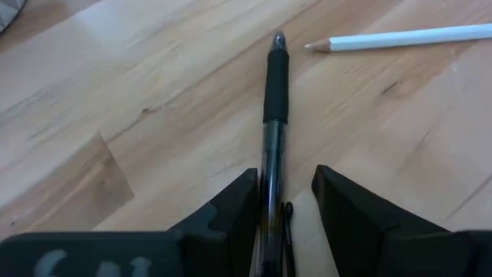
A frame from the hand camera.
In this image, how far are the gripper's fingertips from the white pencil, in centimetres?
around 12.7 cm
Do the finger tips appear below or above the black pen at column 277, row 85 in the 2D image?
below
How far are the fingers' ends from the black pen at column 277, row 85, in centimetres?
around 4.4 cm
